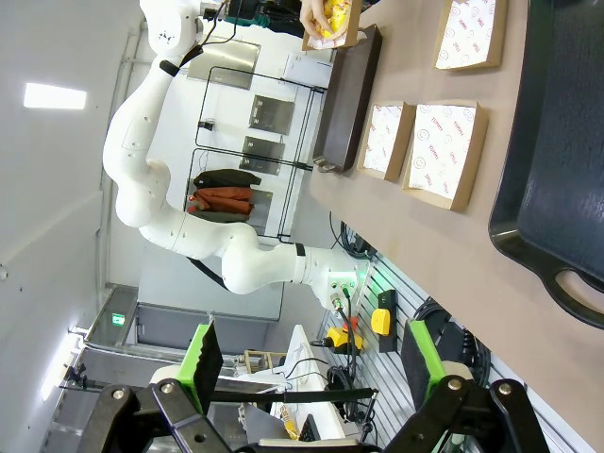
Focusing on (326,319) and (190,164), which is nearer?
(326,319)

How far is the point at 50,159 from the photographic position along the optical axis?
8.027 ft

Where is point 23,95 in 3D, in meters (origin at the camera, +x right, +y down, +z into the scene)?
(-2.099, -1.036, 1.787)

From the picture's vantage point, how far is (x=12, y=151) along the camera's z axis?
72.19 inches

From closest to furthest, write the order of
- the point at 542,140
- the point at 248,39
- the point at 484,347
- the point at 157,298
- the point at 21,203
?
the point at 542,140 < the point at 484,347 < the point at 21,203 < the point at 248,39 < the point at 157,298

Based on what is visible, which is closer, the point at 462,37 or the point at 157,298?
the point at 462,37

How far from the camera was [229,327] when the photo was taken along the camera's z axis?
4697mm

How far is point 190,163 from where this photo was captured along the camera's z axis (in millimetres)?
4347

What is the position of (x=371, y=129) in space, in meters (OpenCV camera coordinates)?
(0.139, -0.213, 0.669)

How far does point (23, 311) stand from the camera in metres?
2.171

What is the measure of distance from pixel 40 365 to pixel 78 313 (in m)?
1.059

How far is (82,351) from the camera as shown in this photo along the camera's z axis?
2.871 metres

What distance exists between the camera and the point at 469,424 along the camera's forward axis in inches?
3.30

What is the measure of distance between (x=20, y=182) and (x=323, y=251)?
8.353 ft

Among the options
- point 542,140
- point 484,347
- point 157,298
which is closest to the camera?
point 542,140

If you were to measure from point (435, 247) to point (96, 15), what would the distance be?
3753 mm

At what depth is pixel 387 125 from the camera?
1.970 ft

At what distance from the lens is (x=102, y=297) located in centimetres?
410.6

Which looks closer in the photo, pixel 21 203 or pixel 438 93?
pixel 438 93

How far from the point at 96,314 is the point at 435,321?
15.210ft

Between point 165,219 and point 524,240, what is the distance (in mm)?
756

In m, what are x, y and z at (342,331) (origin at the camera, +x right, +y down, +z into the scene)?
(0.109, 0.272, 0.924)

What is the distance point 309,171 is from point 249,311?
2.171 metres
